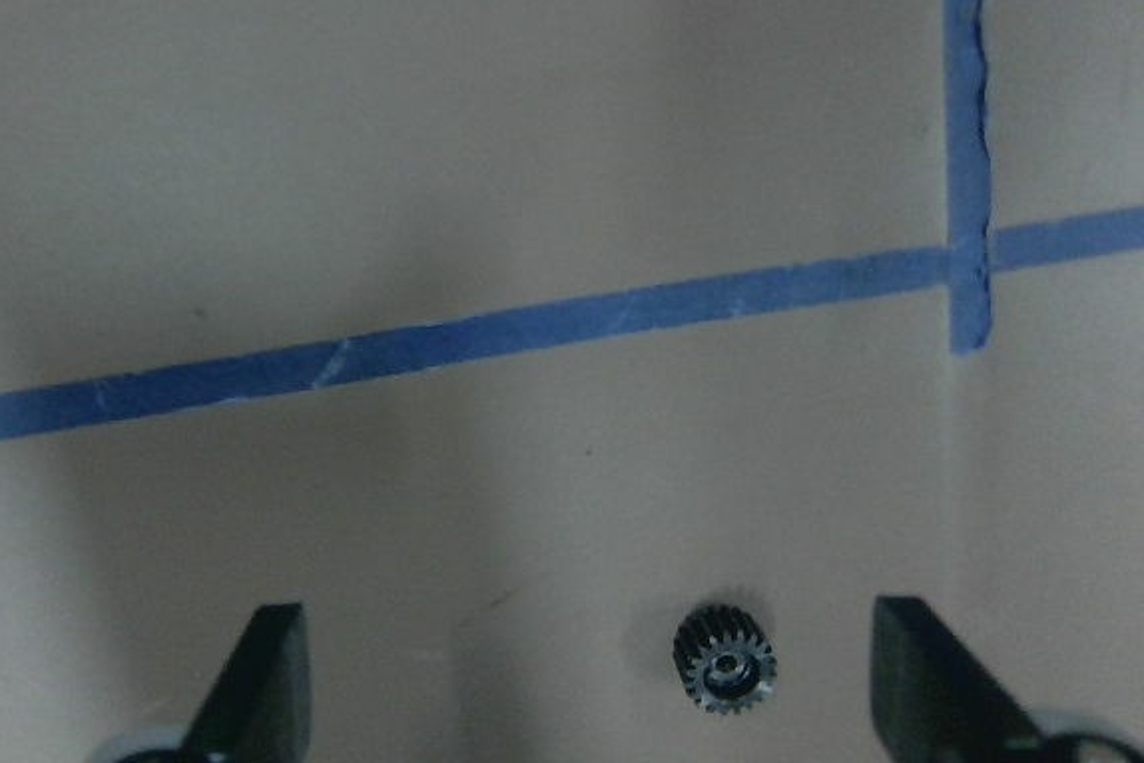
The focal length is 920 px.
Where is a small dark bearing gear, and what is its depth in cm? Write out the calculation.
Location: (726, 662)
Opposite edges: (696, 610), (750, 706)
Size in pixels = sqrt((750 - 696)^2 + (706 - 610)^2) = 110 px
Real size ≈ 2.5 cm
Depth = focal length * real size / size in pixels = 920 * 2.5 / 110 = 20.9 cm
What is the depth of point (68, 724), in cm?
20.9
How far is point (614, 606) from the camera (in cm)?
21.5
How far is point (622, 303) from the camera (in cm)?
19.8
